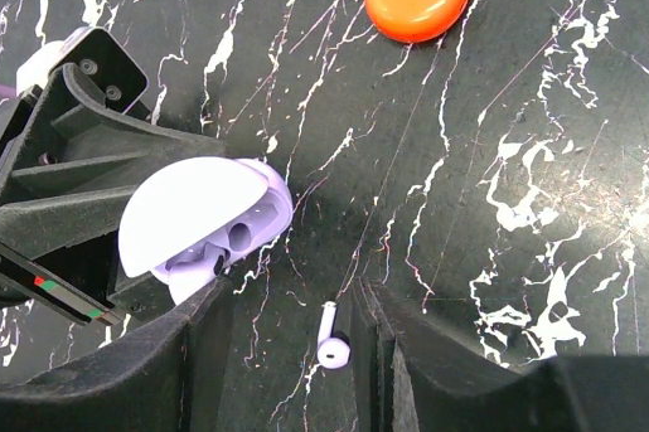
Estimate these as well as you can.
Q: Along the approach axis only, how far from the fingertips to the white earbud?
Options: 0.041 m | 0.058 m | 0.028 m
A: 0.028 m
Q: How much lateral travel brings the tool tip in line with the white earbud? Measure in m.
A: right by 0.016 m
